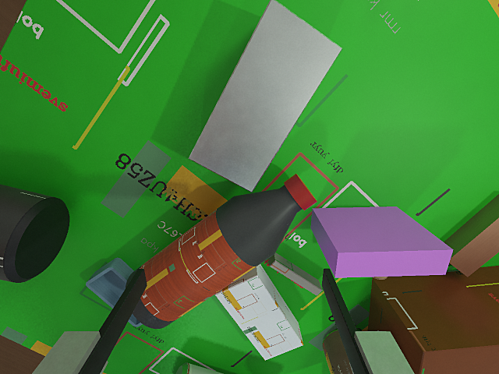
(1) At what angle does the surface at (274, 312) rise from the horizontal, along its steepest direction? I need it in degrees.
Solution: 0
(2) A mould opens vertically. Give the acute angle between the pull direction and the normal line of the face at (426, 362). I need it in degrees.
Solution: 1
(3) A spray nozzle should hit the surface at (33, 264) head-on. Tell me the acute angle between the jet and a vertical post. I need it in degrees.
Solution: 90
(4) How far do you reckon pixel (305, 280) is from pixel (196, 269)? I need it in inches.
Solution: 4.9
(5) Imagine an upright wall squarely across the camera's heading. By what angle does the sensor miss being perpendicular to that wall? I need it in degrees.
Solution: 21
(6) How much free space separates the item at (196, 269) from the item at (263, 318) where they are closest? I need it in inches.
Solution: 0.3
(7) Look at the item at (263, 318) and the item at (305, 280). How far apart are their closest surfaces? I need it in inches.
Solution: 0.5
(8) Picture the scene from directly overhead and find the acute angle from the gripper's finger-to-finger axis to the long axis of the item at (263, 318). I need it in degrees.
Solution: 62
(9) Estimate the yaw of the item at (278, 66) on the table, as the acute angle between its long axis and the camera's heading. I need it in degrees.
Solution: 34
